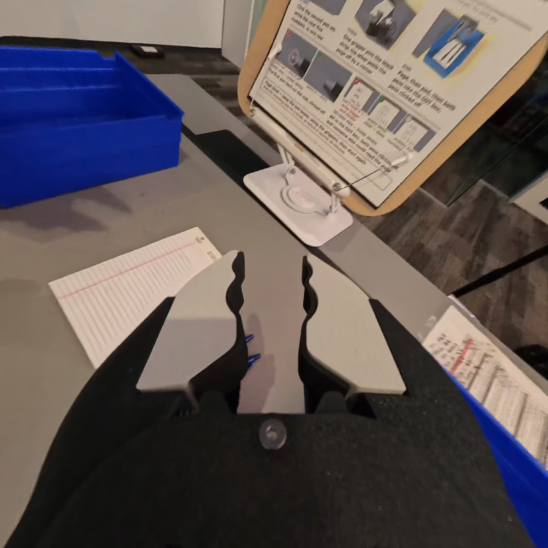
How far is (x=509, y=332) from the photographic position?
5.053ft

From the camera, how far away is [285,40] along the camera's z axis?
1.086ft

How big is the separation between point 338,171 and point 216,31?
3575 millimetres

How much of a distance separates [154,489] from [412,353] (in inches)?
2.84

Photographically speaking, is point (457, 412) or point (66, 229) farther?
point (66, 229)

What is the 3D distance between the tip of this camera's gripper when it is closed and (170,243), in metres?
0.273

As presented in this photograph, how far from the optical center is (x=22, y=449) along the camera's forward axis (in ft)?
0.678

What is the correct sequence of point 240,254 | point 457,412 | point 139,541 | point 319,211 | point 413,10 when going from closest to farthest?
1. point 139,541
2. point 457,412
3. point 240,254
4. point 413,10
5. point 319,211

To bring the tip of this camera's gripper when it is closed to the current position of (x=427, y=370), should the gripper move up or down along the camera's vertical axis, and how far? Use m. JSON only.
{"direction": "down", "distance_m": 0.038}

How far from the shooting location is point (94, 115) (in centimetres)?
45.9

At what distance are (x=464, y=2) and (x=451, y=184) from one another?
3.147 meters

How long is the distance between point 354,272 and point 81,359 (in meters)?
0.424

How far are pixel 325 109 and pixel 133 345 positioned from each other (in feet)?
1.225

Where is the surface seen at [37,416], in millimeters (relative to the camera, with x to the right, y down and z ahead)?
(-227, 137, 220)

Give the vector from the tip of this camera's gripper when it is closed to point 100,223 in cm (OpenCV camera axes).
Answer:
(-26.1, -6.6, 20.3)

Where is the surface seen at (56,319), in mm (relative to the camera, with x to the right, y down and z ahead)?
(-252, 52, 266)

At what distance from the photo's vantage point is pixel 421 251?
1.766m

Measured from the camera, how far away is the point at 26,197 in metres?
0.321

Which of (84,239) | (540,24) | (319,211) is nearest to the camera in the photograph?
(540,24)

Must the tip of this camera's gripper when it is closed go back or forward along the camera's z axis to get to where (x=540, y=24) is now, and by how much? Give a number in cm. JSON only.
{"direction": "forward", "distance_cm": 6.5}

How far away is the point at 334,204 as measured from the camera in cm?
45.2

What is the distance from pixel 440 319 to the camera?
43.9 centimetres

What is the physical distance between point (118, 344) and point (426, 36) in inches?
19.16

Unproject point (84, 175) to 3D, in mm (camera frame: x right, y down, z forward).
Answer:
(-289, -150, 351)

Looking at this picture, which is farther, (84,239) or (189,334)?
(84,239)

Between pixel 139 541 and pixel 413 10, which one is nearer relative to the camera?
pixel 139 541

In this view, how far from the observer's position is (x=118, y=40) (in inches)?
83.41
